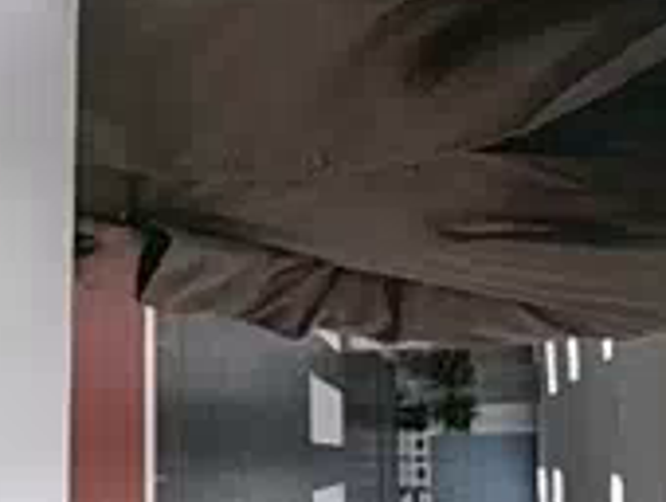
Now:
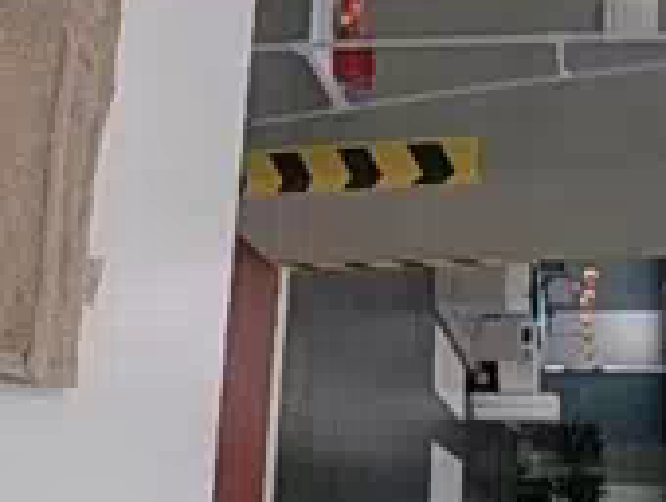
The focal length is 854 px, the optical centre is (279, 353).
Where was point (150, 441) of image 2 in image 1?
[9, 337]
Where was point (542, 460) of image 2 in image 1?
[419, 387]
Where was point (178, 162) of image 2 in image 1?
[15, 93]
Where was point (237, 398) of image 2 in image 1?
[110, 340]
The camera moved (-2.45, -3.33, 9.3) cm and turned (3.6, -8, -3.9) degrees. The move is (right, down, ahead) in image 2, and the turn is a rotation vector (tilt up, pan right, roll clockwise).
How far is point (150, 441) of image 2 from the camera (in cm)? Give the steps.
Same point in image 1: (9, 337)
Lens distortion: small
Without the rotation = (9, 337) rotated by (-3.6, 8, 3.9) degrees = (135, 377)
Shift in y = 377 - 441 = -64 px
Pixels from centre = 377 - 353 = 24 px
Depth = (focal length * move down - pixels from centre * move ahead) / shift = (854 * (-3.33) - 24 * 9.3) / (-64) = (-2843.82 - 223.2) / (-64) = -3067.02 / (-64) = 47.9 cm
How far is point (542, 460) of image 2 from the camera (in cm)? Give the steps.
Same point in image 1: (419, 387)
Lens distortion: small
Without the rotation = (419, 387) rotated by (-3.6, 8, 3.9) degrees = (541, 457)
Shift in y = 457 - 460 = -3 px, too small to triangulate
Depth by eye ~ 1437.5 cm
